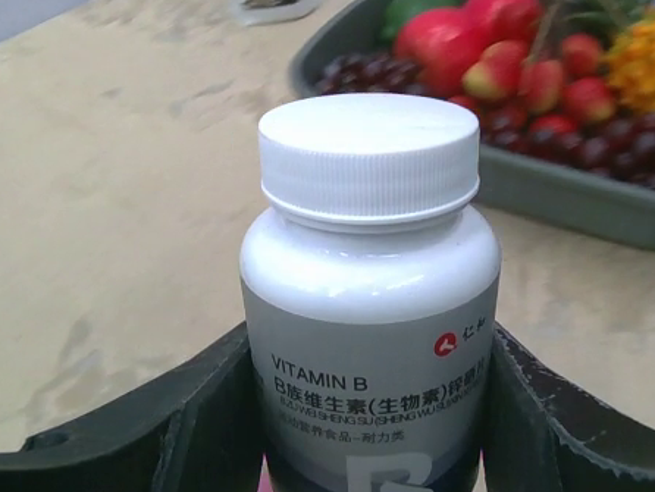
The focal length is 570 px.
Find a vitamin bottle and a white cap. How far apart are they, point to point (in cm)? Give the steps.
Vitamin bottle: at (370, 259), depth ≈ 9.2 cm
White cap: at (347, 157), depth ≈ 8.4 cm
Gap across the image ≈ 1.5 cm
Depth gap = 9.2 - 8.4 = 0.8 cm
Distance = sqrt(gap across the image^2 + depth gap^2) = sqrt(1.5^2 + 0.8^2) = 1.7 cm
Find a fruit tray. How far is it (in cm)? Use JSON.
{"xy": [555, 194], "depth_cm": 37.9}
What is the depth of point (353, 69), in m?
0.459
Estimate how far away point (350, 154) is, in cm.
8.4
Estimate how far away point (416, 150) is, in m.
0.086
